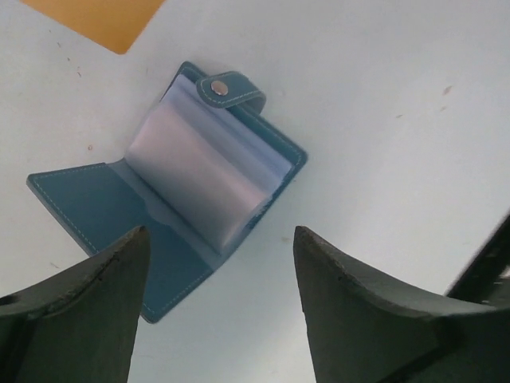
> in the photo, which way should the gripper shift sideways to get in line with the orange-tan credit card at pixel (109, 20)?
left
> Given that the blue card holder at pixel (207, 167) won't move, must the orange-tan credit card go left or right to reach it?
right
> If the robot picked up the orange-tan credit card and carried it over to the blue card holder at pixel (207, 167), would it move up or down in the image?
down
